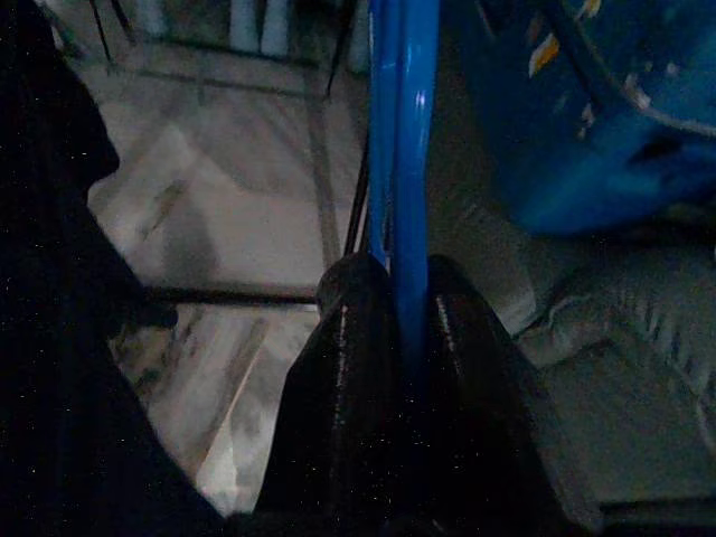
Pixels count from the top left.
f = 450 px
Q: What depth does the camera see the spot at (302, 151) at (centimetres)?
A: It's 105.1 cm away.
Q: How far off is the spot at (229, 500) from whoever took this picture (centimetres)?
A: 67.0 cm or so.
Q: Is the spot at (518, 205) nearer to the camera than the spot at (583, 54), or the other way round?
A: The spot at (583, 54) is nearer.
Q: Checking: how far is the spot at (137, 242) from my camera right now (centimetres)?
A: That's 85.0 cm.
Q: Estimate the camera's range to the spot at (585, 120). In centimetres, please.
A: It's roughly 39.9 cm from the lens.
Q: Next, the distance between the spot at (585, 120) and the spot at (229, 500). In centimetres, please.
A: Estimated: 67.5 cm.
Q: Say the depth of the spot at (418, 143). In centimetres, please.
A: It's 6.9 cm away.
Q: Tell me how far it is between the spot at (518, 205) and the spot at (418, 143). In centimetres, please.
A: ~46.7 cm
